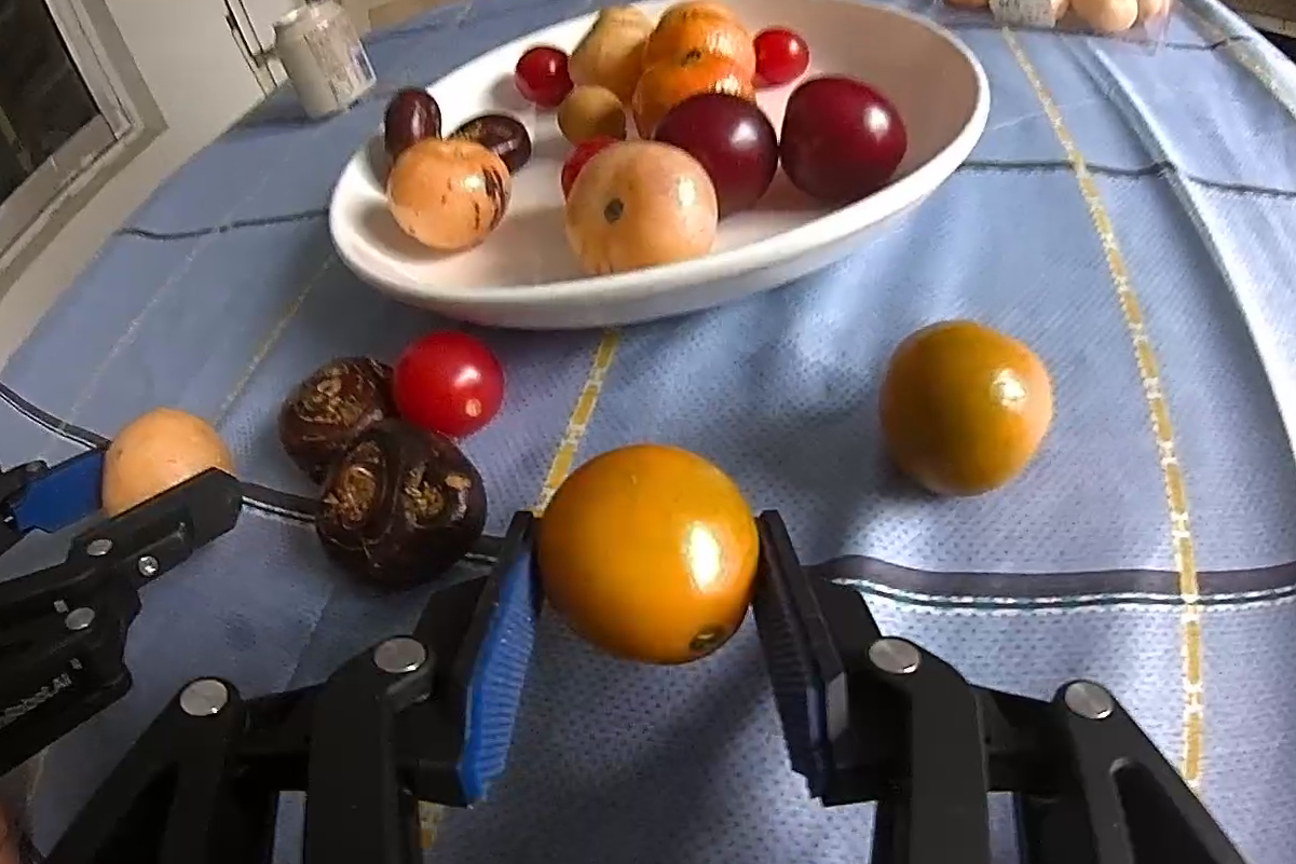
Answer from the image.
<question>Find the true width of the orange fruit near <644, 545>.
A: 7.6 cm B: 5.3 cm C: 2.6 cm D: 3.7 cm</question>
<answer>D</answer>
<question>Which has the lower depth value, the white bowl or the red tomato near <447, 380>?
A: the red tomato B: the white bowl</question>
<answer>A</answer>
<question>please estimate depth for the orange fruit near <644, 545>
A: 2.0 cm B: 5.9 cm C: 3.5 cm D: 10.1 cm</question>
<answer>D</answer>
